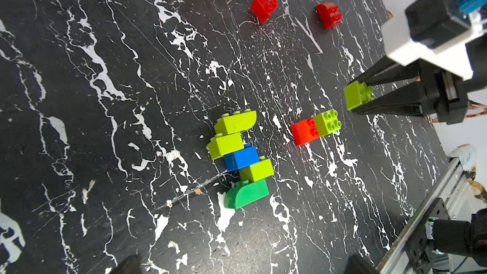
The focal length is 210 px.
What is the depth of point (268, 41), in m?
0.34
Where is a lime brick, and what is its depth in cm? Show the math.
Position in the image: (234, 123)
Endpoints: (214, 126), (256, 117)
Size in pixels = √((256 - 214)² + (126 - 117)²) = 43 px
True size ≈ 5.2 cm
Distance = focal length · true size / size in pixels = 210 · 5.2 / 43 = 25.4 cm
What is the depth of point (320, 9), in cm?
40.9
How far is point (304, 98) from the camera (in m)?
0.35
